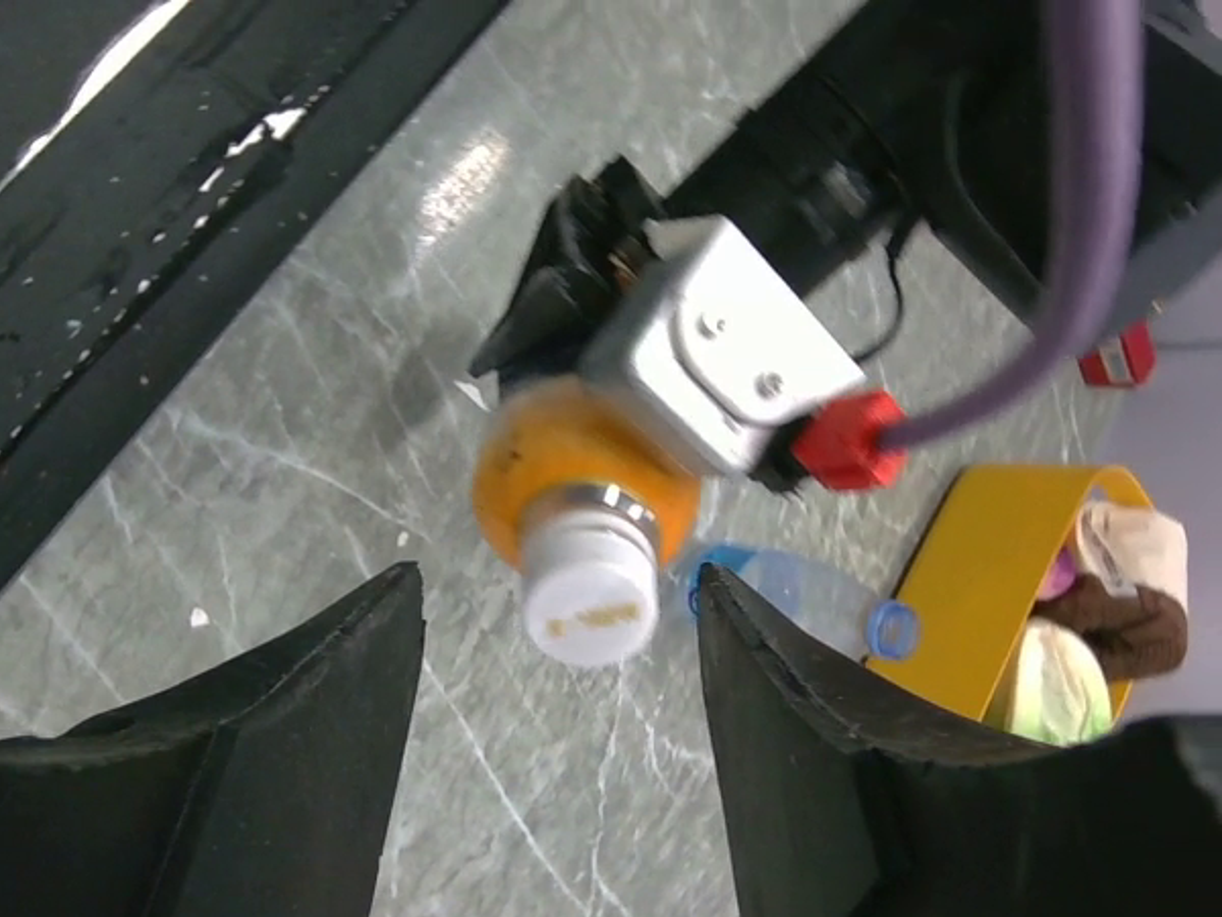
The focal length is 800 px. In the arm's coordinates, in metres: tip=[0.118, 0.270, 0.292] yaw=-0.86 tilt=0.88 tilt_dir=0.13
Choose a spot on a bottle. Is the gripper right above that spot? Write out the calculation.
Bottle: pixel (581, 504)
Where the gripper would land: (254, 437)
Error right in the image ≈ 0.026 m
Error up in the image ≈ 0.007 m (as if seen from straight overhead; perspective puts the point's pixel below the landing spot)
Image right, in the arm's axes = (cos(yaw), sin(yaw)) = (cos(-0.86), sin(-0.86)) = (0.652, -0.758)
Image up, in the arm's axes = (-sin(yaw), cos(yaw)) = (0.758, 0.652)
Move = error right · image right + error up · image up = 0.026 · (0.652, -0.758) + 0.007 · (0.758, 0.652) = (0.022, -0.015) m
Goal = tip + move = (0.118, 0.270) + (0.022, -0.015) = (0.140, 0.255) m
Distance to move = √(0.022² + (-0.015)²) = 0.027 m
Lined up (within 0.02 m)? 0.027 ≥ 0.02, so no
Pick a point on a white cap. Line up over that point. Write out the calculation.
White cap: pixel (591, 610)
Where the gripper would land: (254, 437)
Error right in the image ≈ 0.019 m
Error up in the image ≈ -0.014 m
Image right, in the arm's axes = (cos(yaw), sin(yaw)) = (cos(-0.86), sin(-0.86)) = (0.652, -0.758)
Image up, in the arm's axes = (-sin(yaw), cos(yaw)) = (0.758, 0.652)
Move = error right · image right + error up · image up = 0.019 · (0.652, -0.758) + (-0.014) · (0.758, 0.652) = (0.002, -0.024) m
Goal = tip + move = (0.118, 0.270) + (0.002, -0.024) = (0.120, 0.246) m
Distance to move = √(0.002² + (-0.024)²) = 0.024 m
Lined up to begin with (within 0.02 m)? 0.024 ≥ 0.02, so no
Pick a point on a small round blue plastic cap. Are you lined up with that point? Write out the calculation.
Small round blue plastic cap: pixel (893, 622)
Where the gripper would land: (254, 437)
Error right in the image ≈ 0.286 m
Error up in the image ≈ -0.104 m
Image right, in the arm's axes = (cos(yaw), sin(yaw)) = (cos(-0.86), sin(-0.86)) = (0.652, -0.758)
Image up, in the arm's axes = (-sin(yaw), cos(yaw)) = (0.758, 0.652)
Move = error right · image right + error up · image up = 0.286 · (0.652, -0.758) + (-0.104) · (0.758, 0.652) = (0.108, -0.285) m
Goal = tip + move = (0.118, 0.270) + (0.108, -0.285) = (0.226, -0.015) m
Distance to move = √(0.108² + (-0.285)²) = 0.305 m
Lined up (within 0.02 m)? 0.305 ≥ 0.02, so no
